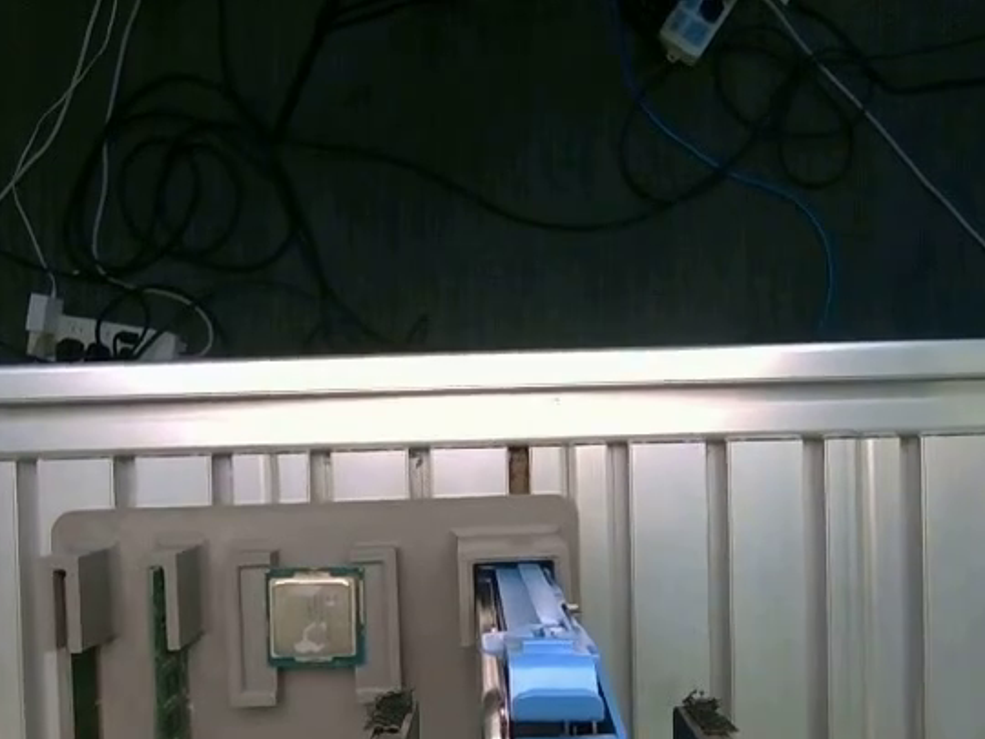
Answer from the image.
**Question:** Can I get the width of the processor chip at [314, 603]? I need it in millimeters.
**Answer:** 34 mm

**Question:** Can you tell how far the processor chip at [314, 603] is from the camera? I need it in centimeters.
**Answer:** Maybe 27 cm.

